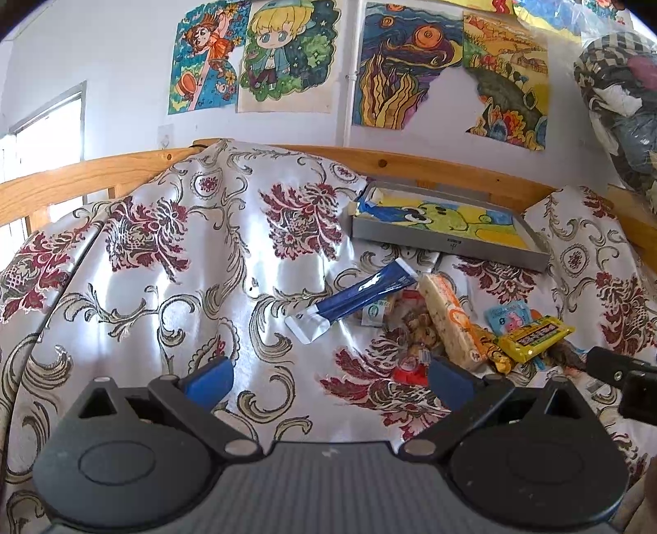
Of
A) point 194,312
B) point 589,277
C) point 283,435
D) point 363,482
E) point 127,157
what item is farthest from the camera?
point 127,157

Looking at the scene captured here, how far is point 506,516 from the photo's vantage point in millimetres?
35

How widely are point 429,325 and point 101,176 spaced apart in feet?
1.810

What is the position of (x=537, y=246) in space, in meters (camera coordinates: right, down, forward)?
(0.389, -0.074, 0.478)

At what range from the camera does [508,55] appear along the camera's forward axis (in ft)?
1.724

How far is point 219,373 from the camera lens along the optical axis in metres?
0.117

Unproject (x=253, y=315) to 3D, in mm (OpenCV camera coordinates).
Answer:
(-82, 32, 314)

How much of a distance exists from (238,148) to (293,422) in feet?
1.661

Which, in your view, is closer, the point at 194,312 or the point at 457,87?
the point at 194,312

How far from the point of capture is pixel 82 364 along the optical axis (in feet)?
0.557

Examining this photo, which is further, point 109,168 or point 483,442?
point 109,168

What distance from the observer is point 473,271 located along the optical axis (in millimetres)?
443

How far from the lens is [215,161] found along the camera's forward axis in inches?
19.91

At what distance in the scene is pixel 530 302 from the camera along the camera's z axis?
0.398 meters

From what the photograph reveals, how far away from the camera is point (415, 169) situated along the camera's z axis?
0.652 metres

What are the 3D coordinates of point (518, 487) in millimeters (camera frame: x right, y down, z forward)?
(36, 39, 41)

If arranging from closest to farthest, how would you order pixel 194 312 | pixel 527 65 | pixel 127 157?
1. pixel 194 312
2. pixel 127 157
3. pixel 527 65

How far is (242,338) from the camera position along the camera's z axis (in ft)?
0.936

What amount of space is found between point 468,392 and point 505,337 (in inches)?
11.06

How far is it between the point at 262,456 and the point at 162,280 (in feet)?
0.949

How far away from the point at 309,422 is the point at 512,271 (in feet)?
1.306

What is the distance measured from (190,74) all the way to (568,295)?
3.526 feet

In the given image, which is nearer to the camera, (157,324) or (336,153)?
(157,324)
